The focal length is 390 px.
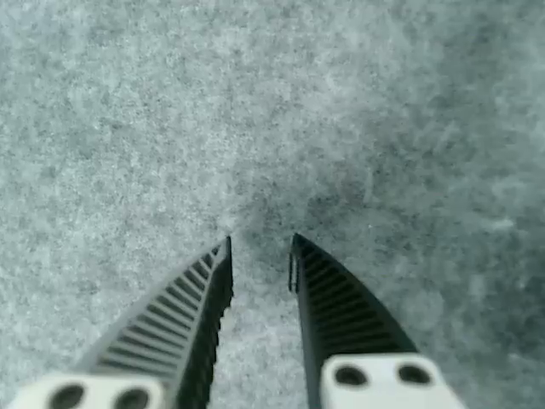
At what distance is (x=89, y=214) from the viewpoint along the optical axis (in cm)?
13.9

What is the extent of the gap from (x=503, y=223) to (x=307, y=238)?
5.4 cm

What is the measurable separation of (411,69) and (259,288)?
79mm

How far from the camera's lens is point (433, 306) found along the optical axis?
0.369 ft

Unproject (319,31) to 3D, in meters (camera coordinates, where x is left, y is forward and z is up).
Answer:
(-0.016, 0.112, 0.049)

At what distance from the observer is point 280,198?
12.0cm

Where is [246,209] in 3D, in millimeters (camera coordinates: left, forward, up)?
(6, 123, -2)

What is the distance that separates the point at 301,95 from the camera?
116mm

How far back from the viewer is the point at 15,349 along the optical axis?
147 millimetres

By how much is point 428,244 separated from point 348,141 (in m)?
0.037

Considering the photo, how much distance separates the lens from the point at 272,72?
0.387ft

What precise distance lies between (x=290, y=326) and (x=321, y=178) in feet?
0.156

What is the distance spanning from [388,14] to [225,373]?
0.119m

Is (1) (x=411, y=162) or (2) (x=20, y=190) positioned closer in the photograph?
(1) (x=411, y=162)

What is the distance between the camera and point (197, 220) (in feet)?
0.422

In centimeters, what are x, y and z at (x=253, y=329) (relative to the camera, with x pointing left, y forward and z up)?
(0.4, 12.4, -4.1)

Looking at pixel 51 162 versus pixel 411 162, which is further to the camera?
pixel 51 162

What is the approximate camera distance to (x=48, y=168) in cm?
14.4

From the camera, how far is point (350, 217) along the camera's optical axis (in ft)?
0.378

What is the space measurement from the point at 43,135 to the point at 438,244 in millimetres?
141
